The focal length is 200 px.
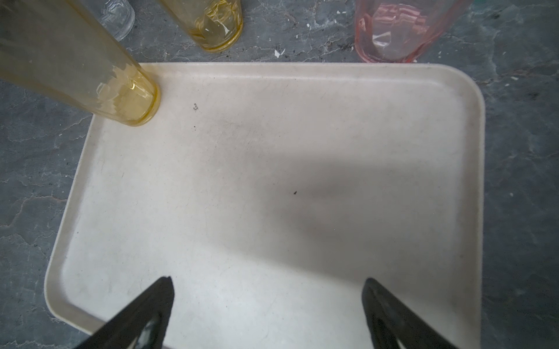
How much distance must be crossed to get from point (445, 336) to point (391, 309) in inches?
4.61

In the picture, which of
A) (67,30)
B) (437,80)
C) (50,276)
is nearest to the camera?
(67,30)

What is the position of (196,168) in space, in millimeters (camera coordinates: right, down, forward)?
(-73, -6, 204)

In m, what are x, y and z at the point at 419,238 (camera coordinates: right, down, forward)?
(0.115, 0.046, 0.149)

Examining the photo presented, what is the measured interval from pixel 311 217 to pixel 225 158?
0.099 metres

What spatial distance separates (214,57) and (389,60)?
7.08 inches

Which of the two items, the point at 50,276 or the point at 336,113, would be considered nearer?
the point at 336,113

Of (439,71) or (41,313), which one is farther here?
(41,313)

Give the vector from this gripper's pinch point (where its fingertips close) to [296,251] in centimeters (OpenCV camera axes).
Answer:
(2.6, 1.1, 7.3)

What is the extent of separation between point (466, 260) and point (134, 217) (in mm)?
292

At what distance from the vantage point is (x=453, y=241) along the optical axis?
144 millimetres

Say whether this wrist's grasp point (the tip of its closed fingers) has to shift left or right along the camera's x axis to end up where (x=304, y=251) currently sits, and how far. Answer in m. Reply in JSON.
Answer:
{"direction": "right", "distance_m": 0.032}

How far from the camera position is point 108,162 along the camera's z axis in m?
0.232

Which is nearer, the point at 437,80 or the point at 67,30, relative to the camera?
the point at 67,30

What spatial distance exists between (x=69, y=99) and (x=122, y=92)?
0.131ft

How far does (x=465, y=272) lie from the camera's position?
0.449ft

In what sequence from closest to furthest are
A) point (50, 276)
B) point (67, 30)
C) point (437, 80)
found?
point (67, 30) < point (437, 80) < point (50, 276)

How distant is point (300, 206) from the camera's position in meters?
0.174

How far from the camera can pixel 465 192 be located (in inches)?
5.72

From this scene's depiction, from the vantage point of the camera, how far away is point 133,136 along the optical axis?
230 mm

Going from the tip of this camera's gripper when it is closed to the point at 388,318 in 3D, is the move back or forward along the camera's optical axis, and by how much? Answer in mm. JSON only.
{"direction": "back", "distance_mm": 21}

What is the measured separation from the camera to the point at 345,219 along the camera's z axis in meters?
0.163

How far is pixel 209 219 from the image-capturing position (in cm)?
19.1

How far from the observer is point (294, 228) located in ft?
0.563

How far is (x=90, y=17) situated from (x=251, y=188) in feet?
0.612

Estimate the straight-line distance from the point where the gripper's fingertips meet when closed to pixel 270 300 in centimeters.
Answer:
8.7

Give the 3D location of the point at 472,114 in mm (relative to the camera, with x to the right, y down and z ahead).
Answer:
(157, -43, 150)
